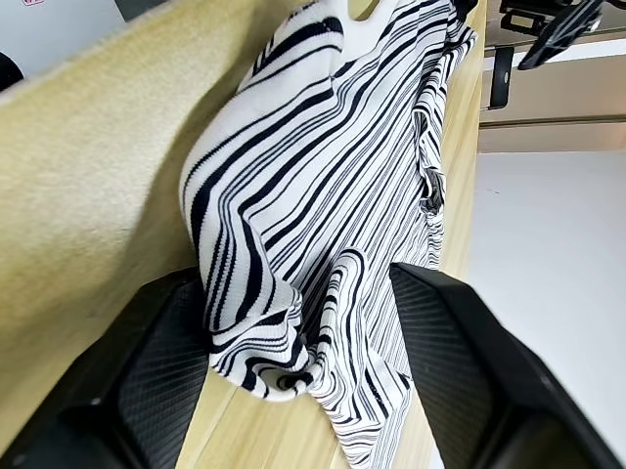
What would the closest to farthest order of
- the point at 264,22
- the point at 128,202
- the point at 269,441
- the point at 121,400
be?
the point at 121,400
the point at 128,202
the point at 264,22
the point at 269,441

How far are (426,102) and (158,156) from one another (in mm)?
234

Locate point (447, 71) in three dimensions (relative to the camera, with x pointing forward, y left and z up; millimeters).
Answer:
(266, -121, 162)

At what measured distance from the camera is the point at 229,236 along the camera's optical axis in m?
0.081

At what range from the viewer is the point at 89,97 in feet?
0.222

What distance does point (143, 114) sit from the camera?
0.077m

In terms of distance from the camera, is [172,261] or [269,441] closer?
[172,261]

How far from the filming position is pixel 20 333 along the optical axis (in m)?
0.064

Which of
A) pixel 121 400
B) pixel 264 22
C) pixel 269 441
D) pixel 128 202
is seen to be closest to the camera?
pixel 121 400

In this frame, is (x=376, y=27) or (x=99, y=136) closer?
(x=99, y=136)

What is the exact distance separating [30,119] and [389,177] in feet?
0.610

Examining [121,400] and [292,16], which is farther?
[292,16]

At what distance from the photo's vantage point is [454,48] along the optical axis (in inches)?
10.62

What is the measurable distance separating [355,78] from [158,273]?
0.129 metres

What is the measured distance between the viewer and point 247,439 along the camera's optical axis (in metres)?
0.128

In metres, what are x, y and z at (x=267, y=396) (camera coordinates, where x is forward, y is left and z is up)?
(0.097, 0.014, -0.047)

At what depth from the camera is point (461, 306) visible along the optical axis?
6.6 centimetres

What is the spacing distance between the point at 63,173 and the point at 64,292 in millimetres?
27

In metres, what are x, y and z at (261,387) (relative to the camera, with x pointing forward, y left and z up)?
(0.094, 0.016, -0.043)

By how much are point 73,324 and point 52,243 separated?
0.065ft

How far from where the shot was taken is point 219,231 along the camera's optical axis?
80 millimetres

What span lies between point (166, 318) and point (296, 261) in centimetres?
6.3

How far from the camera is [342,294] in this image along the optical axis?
0.156m
